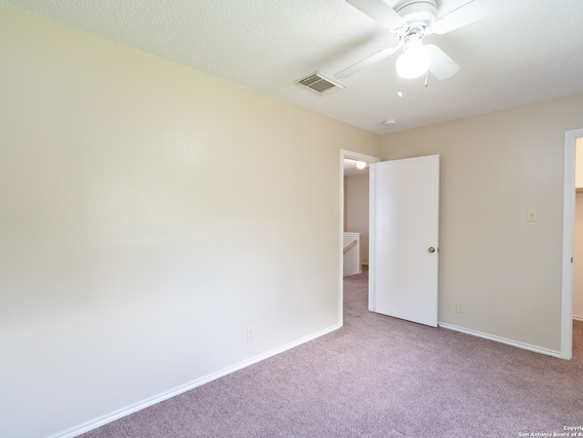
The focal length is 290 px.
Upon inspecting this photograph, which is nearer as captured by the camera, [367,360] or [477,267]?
[367,360]

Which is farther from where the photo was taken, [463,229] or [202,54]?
[463,229]

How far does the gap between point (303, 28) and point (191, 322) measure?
7.13 feet

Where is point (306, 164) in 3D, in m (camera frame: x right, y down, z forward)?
(0.16, -0.58, 3.04)

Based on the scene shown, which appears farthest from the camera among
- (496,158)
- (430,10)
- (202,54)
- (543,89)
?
(496,158)

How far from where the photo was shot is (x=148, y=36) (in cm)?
177

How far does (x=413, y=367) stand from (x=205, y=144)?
2595 millimetres

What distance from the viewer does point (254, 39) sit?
1.82 m

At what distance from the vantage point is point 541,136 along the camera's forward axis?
2873 mm

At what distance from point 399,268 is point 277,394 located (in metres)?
2.30

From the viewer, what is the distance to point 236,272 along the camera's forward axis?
8.06 feet

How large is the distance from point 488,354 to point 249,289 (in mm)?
2360

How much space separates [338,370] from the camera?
2471 millimetres

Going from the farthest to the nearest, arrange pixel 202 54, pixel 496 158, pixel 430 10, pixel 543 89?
pixel 496 158 > pixel 543 89 > pixel 202 54 > pixel 430 10

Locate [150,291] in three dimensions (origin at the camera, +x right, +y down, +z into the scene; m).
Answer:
(-1.01, 0.52, 1.98)

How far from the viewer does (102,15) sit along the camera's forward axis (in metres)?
1.59

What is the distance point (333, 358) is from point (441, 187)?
7.71ft

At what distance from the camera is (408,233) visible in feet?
12.0

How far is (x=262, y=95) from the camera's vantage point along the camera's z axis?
8.69 feet

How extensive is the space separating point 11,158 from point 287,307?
7.74 feet

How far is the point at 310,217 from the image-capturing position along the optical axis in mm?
3087

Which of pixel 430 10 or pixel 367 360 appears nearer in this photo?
pixel 430 10

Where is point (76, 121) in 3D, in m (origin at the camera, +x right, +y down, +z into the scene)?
(-1.32, -0.60, 1.69)
